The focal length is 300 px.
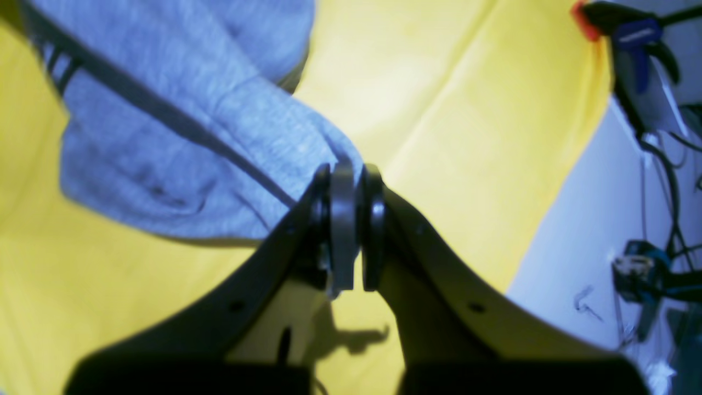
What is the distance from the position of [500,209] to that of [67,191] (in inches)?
14.95

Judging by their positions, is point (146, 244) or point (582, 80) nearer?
point (146, 244)

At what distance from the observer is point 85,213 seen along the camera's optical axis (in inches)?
7.47

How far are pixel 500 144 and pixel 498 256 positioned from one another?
0.420 ft

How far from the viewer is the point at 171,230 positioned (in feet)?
0.65

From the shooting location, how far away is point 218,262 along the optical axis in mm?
221

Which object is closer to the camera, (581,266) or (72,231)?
(72,231)

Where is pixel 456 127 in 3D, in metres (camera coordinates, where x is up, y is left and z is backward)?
(0.075, -0.111, -0.318)

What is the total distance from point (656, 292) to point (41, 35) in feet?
2.31

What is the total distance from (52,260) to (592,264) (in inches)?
21.93

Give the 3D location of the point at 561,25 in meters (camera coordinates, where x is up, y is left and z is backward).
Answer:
(0.232, -0.283, -0.400)

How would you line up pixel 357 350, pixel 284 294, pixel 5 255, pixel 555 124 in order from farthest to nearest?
1. pixel 555 124
2. pixel 357 350
3. pixel 5 255
4. pixel 284 294

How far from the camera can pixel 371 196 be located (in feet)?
0.31

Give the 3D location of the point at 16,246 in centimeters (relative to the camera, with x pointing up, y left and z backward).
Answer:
(-2.9, 20.0, -17.5)

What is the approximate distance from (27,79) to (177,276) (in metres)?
0.15

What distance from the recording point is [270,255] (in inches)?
2.89

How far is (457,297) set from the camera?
60 millimetres

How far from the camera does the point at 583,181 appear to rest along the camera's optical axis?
40.4 centimetres

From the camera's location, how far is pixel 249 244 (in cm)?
22.8

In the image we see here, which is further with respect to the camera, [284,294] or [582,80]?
[582,80]

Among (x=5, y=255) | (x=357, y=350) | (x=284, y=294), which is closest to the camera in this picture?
(x=284, y=294)

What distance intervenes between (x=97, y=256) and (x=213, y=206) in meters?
0.08

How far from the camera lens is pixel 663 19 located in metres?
0.37
